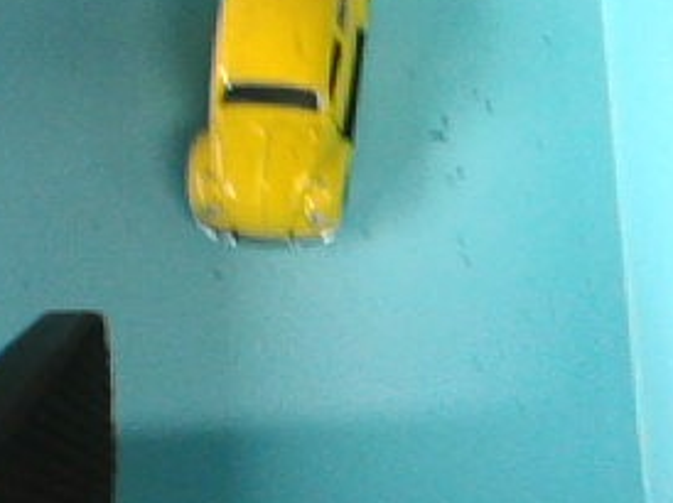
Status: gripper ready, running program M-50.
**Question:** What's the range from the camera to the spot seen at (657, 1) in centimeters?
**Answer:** 32.5 cm

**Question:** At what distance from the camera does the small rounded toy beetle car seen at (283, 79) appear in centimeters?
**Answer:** 34.2 cm

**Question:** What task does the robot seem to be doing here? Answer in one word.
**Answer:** Picking

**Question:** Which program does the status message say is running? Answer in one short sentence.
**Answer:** The running program is M-50.

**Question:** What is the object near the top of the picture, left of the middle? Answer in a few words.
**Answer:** A yellow toy car

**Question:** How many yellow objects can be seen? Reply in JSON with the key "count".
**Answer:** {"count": 1}

